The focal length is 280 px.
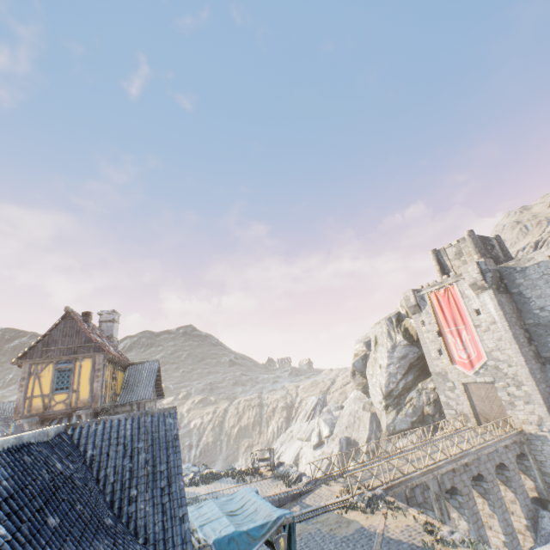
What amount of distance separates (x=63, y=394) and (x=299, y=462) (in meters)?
40.3

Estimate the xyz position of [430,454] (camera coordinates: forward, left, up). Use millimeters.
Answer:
(20844, -11822, -13581)

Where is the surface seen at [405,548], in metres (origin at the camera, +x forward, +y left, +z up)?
(10.80, -5.11, -10.75)

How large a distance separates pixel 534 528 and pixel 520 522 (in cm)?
79

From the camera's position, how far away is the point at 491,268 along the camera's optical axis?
26.2m

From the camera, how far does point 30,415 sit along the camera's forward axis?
49.3 feet

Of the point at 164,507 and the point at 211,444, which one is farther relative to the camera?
the point at 211,444

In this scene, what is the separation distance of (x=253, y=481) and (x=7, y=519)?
22.4 meters

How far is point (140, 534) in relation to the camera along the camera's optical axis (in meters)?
6.29

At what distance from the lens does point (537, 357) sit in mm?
24359

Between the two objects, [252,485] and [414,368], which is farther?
[414,368]

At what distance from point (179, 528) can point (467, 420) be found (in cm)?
3073

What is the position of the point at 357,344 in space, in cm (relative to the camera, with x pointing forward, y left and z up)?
(4612, -1391, -1160)

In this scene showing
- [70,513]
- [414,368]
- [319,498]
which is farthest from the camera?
[414,368]

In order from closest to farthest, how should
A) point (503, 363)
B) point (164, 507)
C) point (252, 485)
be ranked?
point (164, 507)
point (252, 485)
point (503, 363)

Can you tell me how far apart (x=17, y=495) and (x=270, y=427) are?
65.6 metres

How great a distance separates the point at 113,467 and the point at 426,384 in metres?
34.2

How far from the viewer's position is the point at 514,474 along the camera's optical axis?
21.1 metres

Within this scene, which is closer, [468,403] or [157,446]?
[157,446]

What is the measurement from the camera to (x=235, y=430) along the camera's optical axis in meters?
62.3

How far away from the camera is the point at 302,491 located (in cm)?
1788

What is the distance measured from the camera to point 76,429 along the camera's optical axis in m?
8.02

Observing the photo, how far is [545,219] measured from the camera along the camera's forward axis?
68.8m
